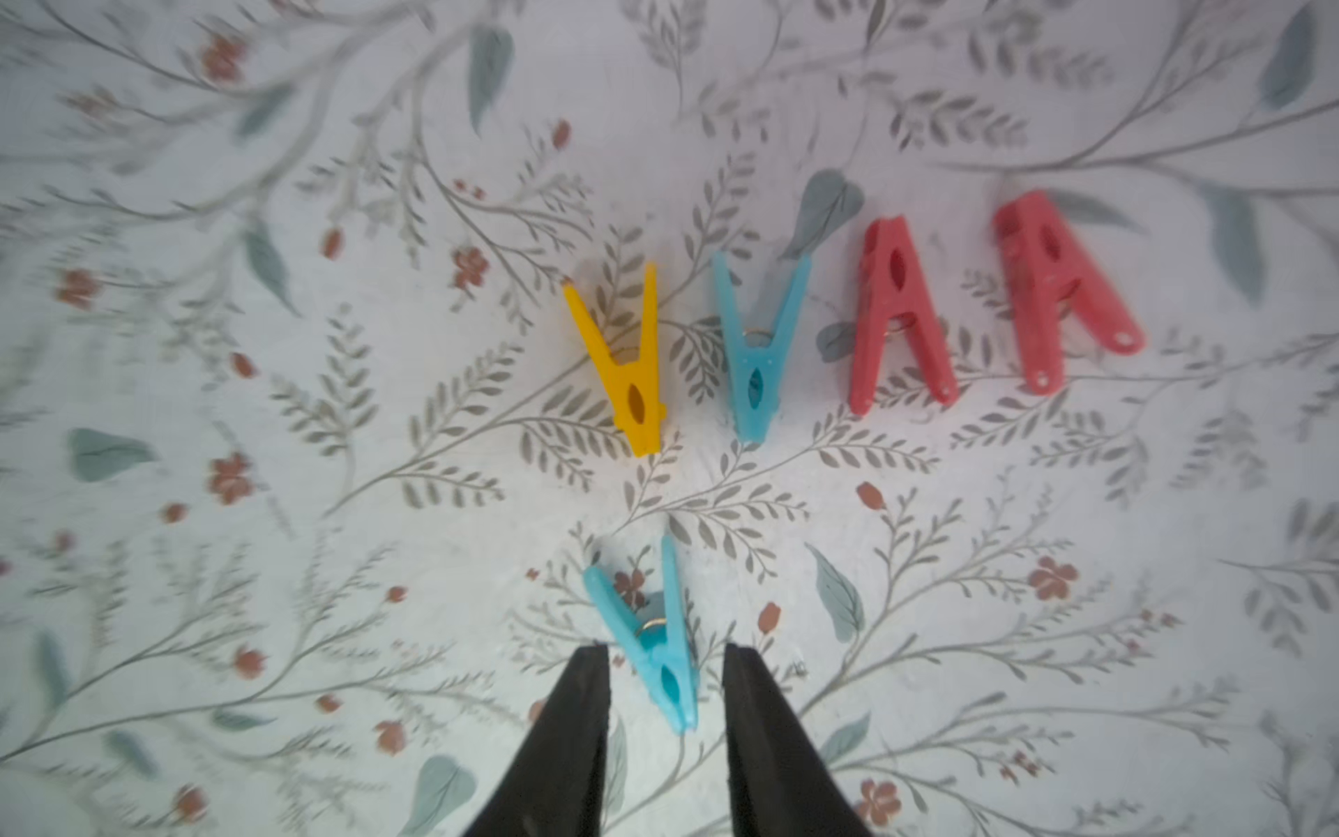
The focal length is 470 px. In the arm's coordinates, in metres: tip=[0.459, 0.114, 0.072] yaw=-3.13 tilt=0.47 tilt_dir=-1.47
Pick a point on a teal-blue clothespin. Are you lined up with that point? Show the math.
Teal-blue clothespin: pixel (652, 637)
Where the gripper would land: (674, 574)
Gap right in the picture ≈ -0.007 m
Gap up in the picture ≈ -0.020 m
Picture right, in the arm's axes = (cos(yaw), sin(yaw)) = (cos(-3.13), sin(-3.13)) = (-1.000, -0.012)
Picture up, in the arm's axes = (-sin(yaw), cos(yaw)) = (0.012, -1.000)
Move = gap right × picture right + gap up × picture up = -0.007 × (-1.000, -0.012) + (-0.020) × (0.012, -1.000) = (0.007, 0.020) m
New position = tip + move = (0.459, 0.114) + (0.007, 0.020) = (0.466, 0.134) m
Distance to move = √(0.007² + 0.020²) = 0.021 m
Lined up (within 0.02 m)? 0.021 ≥ 0.02, so no
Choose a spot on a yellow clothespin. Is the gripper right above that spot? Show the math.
Yellow clothespin: pixel (630, 362)
Where the gripper would land: (674, 574)
Gap right in the picture ≈ -0.015 m
Gap up in the picture ≈ 0.065 m
Picture right, in the arm's axes = (cos(yaw), sin(yaw)) = (cos(-3.13), sin(-3.13)) = (-1.000, -0.012)
Picture up, in the arm's axes = (-sin(yaw), cos(yaw)) = (0.012, -1.000)
Move = gap right × picture right + gap up × picture up = -0.015 × (-1.000, -0.012) + 0.065 × (0.012, -1.000) = (0.016, -0.065) m
New position = tip + move = (0.459, 0.114) + (0.016, -0.065) = (0.475, 0.049) m
Distance to move = √(0.016² + (-0.065)²) = 0.067 m
Lined up (within 0.02 m)? 0.067 ≥ 0.02, so no
